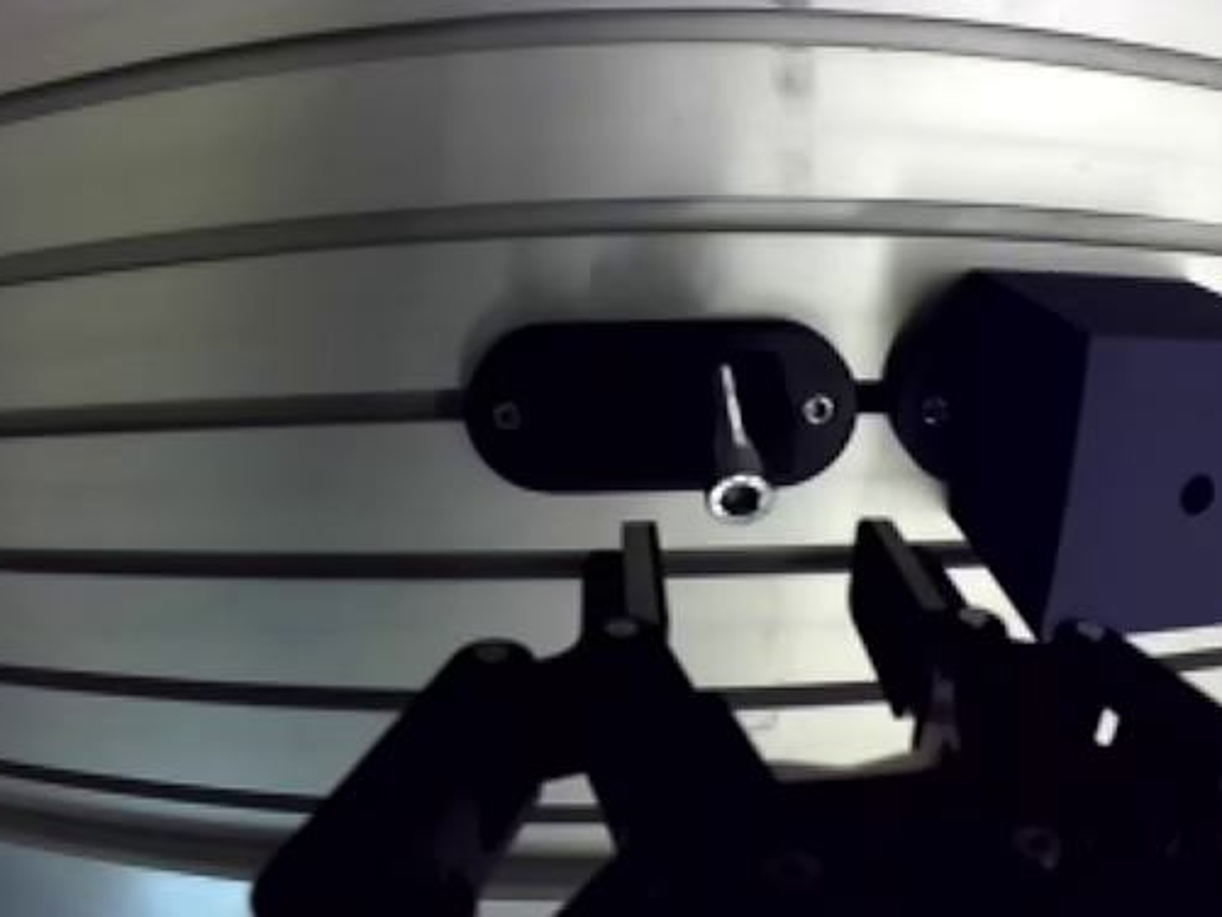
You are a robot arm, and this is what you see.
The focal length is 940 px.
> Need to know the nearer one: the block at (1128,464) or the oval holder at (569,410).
The block is nearer.
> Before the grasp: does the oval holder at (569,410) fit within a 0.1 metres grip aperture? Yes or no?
Yes.
